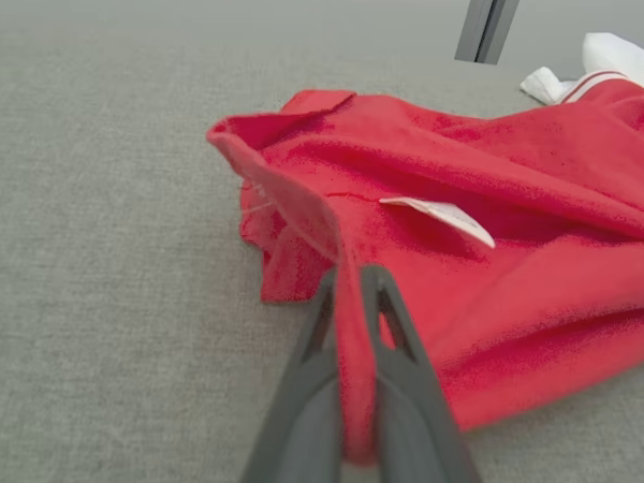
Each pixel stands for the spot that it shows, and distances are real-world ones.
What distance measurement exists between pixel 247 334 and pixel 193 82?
0.643 feet

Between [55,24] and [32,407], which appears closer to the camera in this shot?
[32,407]

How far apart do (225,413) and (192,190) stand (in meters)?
0.108

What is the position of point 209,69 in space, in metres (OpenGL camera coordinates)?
(-0.070, 0.109, -0.339)

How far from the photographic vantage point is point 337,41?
0.707 meters

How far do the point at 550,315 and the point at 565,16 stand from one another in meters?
0.694

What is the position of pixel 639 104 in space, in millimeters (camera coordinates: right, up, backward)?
(186, 81, -290)

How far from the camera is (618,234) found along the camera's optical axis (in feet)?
0.546

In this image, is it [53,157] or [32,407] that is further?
[53,157]

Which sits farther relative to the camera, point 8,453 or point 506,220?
point 506,220

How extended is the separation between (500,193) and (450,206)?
1.7 cm

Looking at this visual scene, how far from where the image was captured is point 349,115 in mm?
194

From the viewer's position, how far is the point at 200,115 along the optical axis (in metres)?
0.282

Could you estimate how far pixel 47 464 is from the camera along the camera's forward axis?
14.1cm

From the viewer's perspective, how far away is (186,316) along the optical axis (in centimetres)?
17.8

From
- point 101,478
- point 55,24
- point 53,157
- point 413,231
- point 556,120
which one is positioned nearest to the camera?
point 101,478

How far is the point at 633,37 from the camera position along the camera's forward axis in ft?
2.299

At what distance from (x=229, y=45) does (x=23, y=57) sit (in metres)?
0.128

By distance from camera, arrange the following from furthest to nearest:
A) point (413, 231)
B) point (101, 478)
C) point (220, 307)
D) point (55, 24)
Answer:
point (55, 24)
point (220, 307)
point (413, 231)
point (101, 478)

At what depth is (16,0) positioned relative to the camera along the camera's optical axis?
0.678 meters

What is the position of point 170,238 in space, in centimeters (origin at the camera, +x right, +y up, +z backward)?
(-5.7, 0.1, -20.6)

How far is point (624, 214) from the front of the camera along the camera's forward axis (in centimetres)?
16.3

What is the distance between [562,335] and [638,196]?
6.6 cm
